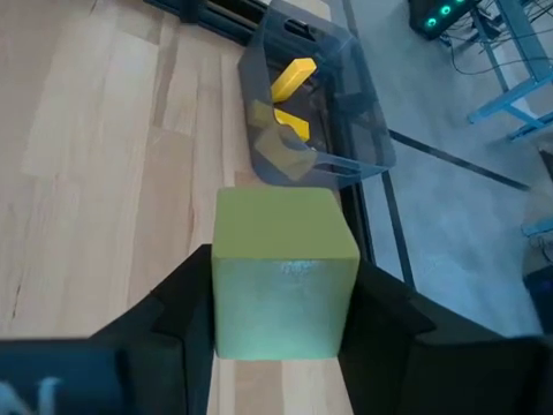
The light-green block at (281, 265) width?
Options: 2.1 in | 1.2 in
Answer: 1.2 in
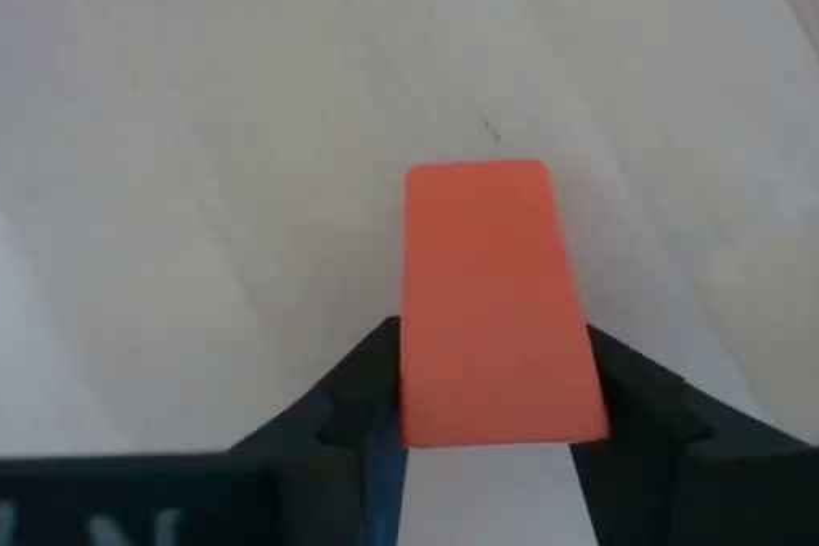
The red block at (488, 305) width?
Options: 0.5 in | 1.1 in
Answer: 1.1 in
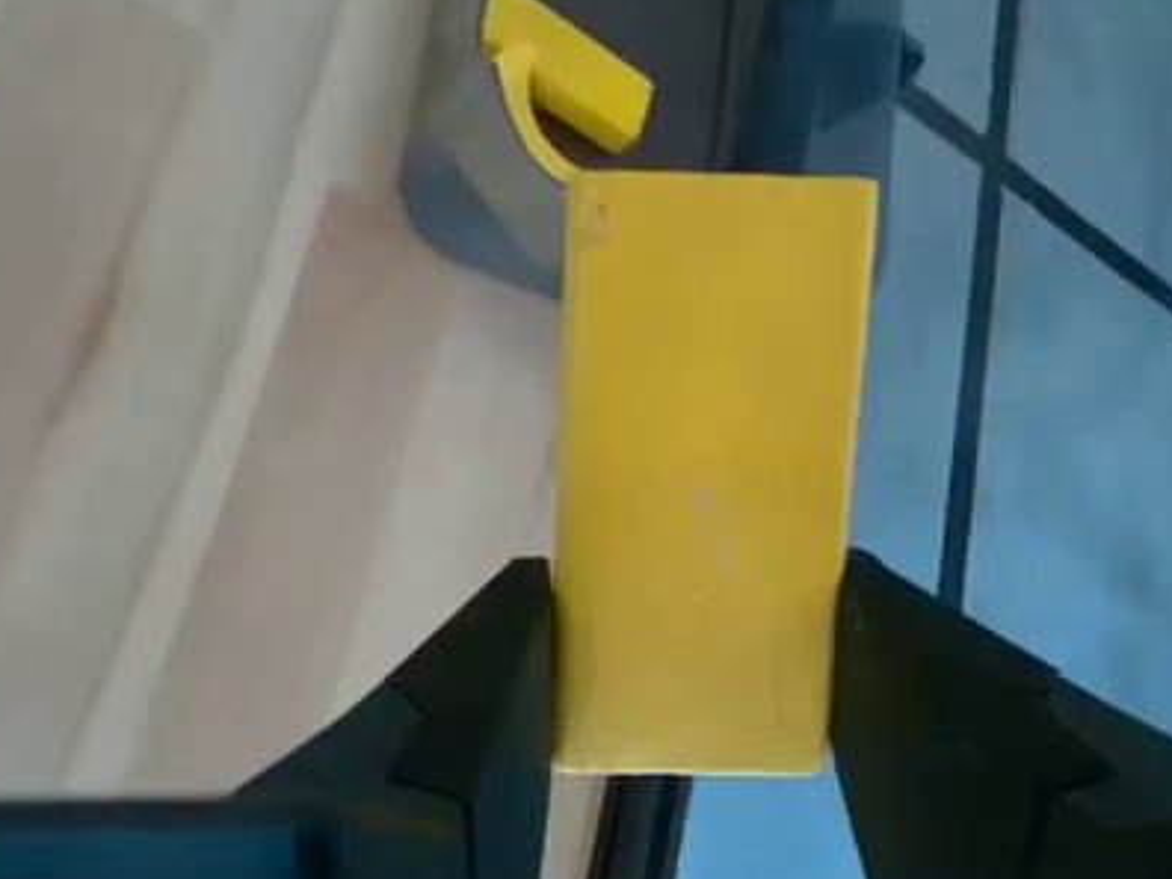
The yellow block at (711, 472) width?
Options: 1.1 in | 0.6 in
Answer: 1.1 in
